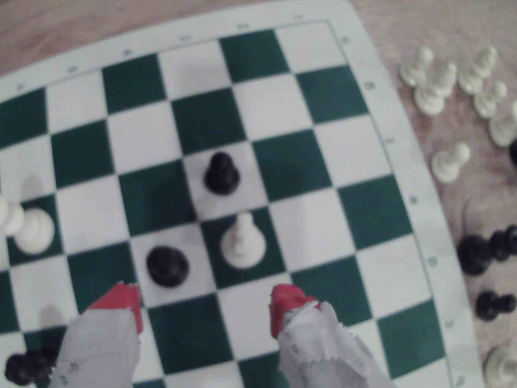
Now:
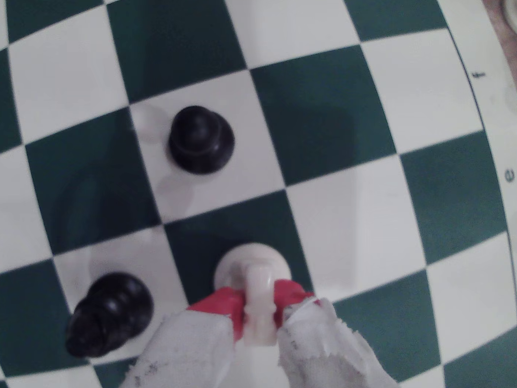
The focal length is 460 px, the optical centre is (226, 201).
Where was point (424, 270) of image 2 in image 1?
[353, 255]
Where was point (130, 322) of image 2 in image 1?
[178, 266]
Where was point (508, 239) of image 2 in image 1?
[415, 239]
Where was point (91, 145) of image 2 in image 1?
[159, 178]
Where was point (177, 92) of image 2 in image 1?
[209, 152]
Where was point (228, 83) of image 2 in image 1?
[238, 148]
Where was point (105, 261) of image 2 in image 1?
[162, 242]
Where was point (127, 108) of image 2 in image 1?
[181, 159]
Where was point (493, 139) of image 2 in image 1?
[400, 178]
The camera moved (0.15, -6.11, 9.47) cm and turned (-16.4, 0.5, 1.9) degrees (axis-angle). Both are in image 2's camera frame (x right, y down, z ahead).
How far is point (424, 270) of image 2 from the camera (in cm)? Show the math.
In image 1: (353, 255)
Lens distortion: too large to triangulate
Estimated depth ≈ 12.9 cm
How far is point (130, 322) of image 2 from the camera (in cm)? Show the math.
In image 1: (178, 266)
Lens distortion: too large to triangulate
Estimated depth ≈ 11.4 cm
